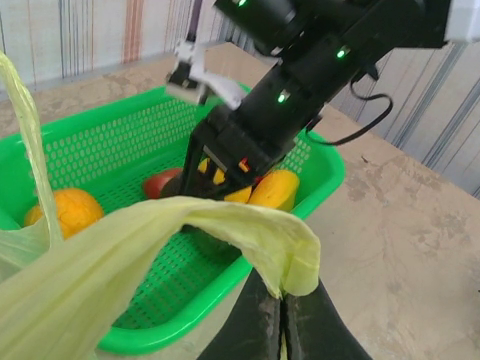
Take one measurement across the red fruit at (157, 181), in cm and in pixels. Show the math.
Real size ~ 4.1 cm
Edge pixels: (146, 195), (169, 169)
Apparent size = sqrt((169 - 146)**2 + (195 - 169)**2) = 35 px
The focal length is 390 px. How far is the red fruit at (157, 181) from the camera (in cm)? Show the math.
Depth = focal length * real size / apparent size = 390 * 4.1 / 35 = 45.7 cm
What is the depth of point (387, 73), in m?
0.810
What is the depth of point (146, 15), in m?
0.751
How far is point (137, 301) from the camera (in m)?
0.392
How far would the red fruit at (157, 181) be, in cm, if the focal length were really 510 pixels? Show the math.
Depth = focal length * real size / apparent size = 510 * 4.1 / 35 = 59.7 cm
